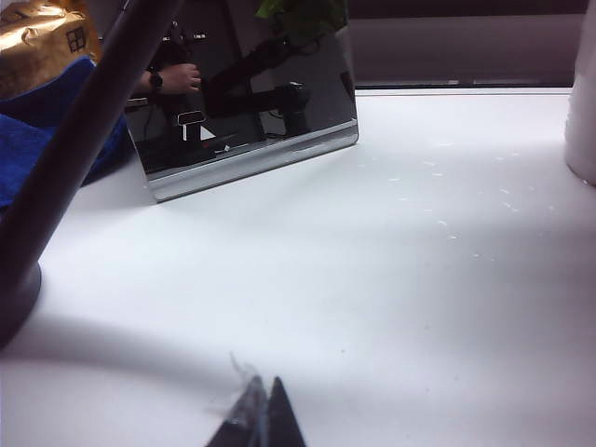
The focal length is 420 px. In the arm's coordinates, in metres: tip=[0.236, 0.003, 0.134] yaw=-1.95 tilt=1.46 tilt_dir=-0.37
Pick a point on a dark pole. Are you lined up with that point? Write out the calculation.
Dark pole: pixel (65, 168)
Going straight down, the gripper lands: below the picture
Error right in the picture ≈ -0.112 m
Error up in the picture ≈ 0.133 m
Picture right, in the arm's axes = (cos(yaw), sin(yaw)) = (cos(-1.95), sin(-1.95)) = (-0.370, -0.929)
Picture up, in the arm's axes = (-sin(yaw), cos(yaw)) = (0.929, -0.370)
Move = error right * picture right + error up * picture up = -0.112 * (-0.370, -0.929) + 0.133 * (0.929, -0.370) = (0.165, 0.055) m
New position = tip + move = (0.236, 0.003) + (0.165, 0.055) = (0.401, 0.058) m
Length of the move = sqrt(0.165^2 + 0.055^2) = 0.174 m
Lined up (within 0.02 m)? 0.174 >= 0.02, so no
